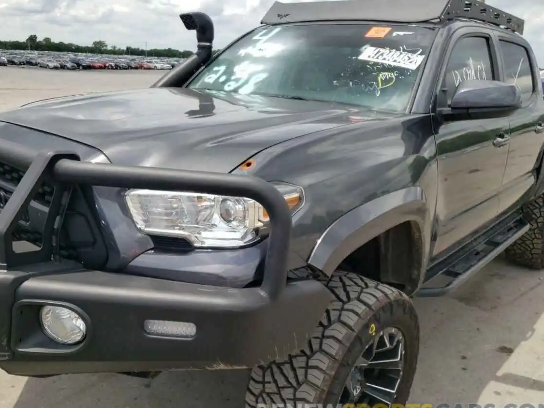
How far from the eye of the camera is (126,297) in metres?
1.60

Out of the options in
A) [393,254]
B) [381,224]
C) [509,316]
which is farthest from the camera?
[509,316]

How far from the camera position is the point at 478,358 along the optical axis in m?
3.29

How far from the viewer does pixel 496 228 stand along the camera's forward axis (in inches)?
156

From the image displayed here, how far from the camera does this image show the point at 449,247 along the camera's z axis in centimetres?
316

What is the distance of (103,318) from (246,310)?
1.39 feet

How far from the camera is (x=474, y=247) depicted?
355 cm

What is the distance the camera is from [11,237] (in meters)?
1.64

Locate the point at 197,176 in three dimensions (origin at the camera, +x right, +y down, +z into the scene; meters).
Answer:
(-0.21, -0.08, 1.58)

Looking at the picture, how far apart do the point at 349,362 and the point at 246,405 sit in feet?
1.33

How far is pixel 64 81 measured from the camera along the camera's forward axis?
38.2m

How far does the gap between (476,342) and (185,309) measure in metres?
2.52

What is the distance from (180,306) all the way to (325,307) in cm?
50

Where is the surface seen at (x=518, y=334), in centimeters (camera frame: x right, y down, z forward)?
(160, 85, 363)

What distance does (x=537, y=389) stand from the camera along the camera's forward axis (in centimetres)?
298

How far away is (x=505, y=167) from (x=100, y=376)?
2706mm

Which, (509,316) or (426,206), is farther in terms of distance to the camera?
(509,316)

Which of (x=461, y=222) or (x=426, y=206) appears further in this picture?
(x=461, y=222)

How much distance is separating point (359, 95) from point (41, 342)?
1939mm

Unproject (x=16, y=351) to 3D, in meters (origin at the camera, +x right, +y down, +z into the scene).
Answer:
(-0.76, 0.44, 1.65)

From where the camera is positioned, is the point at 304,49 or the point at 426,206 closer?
the point at 426,206

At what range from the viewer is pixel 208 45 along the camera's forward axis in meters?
3.99

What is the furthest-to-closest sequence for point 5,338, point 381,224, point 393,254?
point 393,254 > point 381,224 > point 5,338
